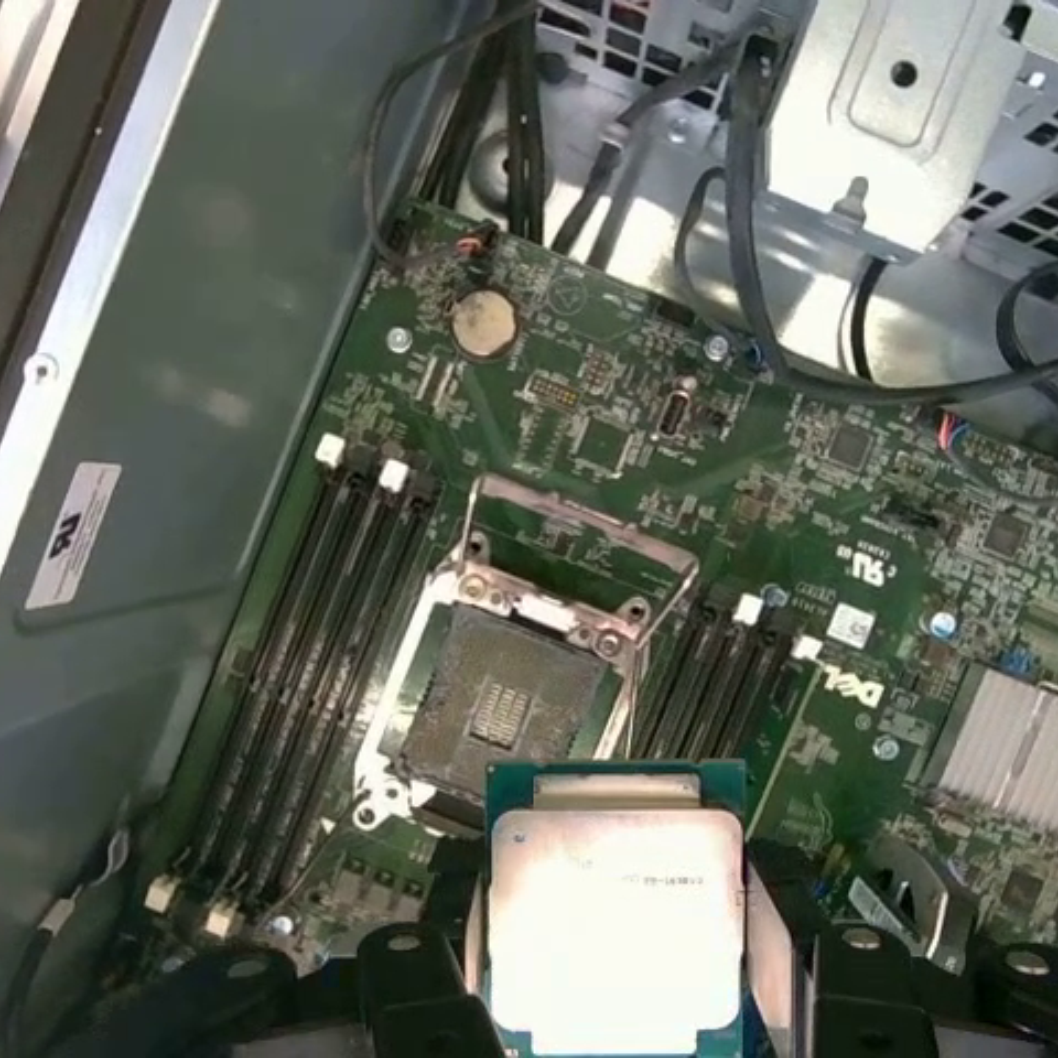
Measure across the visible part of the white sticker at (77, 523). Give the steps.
Real span ≈ 3.0 cm
Edges: (47, 608), (99, 463)
Span in pixels = √((99 - 47)² + (608 - 463)²) = 154 px
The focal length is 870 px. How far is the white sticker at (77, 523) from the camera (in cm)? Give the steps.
Depth = focal length × real span / span in pixels = 870 × 3.0 / 154 = 16.9 cm
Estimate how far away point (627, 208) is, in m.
0.292
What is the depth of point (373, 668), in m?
0.281
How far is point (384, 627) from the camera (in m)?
0.280
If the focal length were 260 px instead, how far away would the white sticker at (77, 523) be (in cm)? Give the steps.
Depth = focal length × real span / span in pixels = 260 × 3.0 / 154 = 5.1 cm
